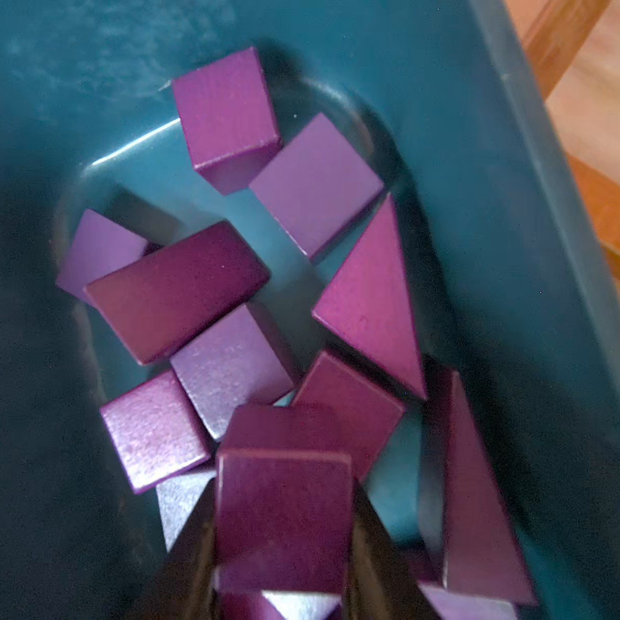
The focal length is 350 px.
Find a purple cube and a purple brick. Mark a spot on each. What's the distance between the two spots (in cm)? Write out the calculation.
Purple cube: pixel (221, 95), depth: about 11.1 cm
Purple brick: pixel (173, 291), depth: about 11.4 cm
Offset across the image: about 6.0 cm
Depth offset = 11.4 - 11.1 = 0.3 cm
Straight-line distance = sqrt(offset across the image^2 + depth offset^2) = sqrt(6.0^2 + 0.3^2) = 6.0 cm
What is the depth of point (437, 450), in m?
0.110
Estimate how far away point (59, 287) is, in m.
0.142
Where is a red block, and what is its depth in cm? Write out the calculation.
Location: (363, 407)
Edge pixels: (301, 385), (385, 444)
Apparent size = sqrt((385 - 301)^2 + (444 - 385)^2) = 103 px
Physical size: about 2.9 cm
Distance from the camera = focal length * physical size / apparent size = 350 * 2.9 / 103 = 9.9 cm
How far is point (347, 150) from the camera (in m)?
0.105
